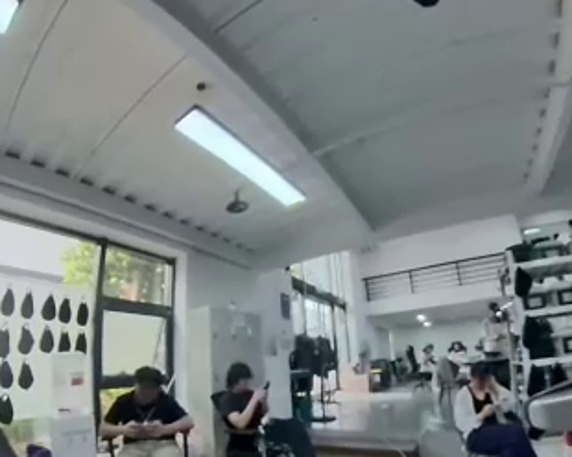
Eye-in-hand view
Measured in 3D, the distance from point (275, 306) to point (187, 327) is 1.93 m.
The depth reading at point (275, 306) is 4.62 m.
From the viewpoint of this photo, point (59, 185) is 2.26 m away.
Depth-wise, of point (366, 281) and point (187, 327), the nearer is point (187, 327).
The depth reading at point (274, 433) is 1.91 m.
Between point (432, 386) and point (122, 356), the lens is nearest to point (122, 356).
